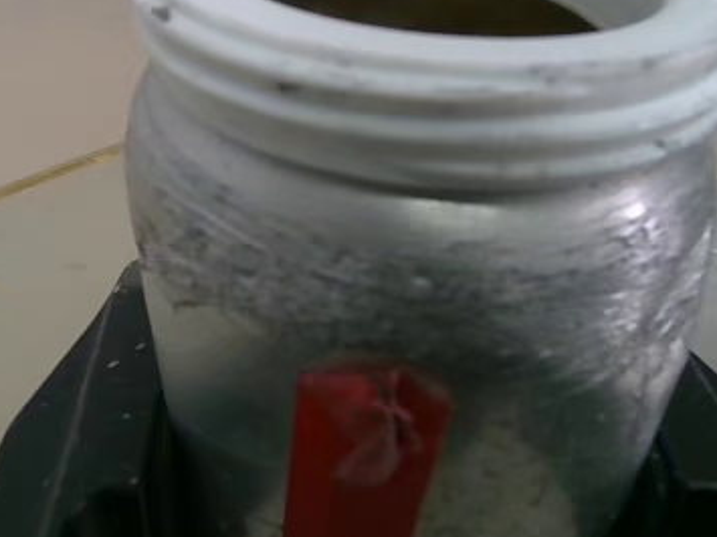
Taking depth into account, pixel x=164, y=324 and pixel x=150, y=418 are 9mm apart.
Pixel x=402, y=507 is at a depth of 59mm.
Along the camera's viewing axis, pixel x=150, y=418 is 63mm out.
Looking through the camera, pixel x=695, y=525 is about 65mm away.
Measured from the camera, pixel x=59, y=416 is 63mm away.
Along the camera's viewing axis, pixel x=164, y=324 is 60mm out.
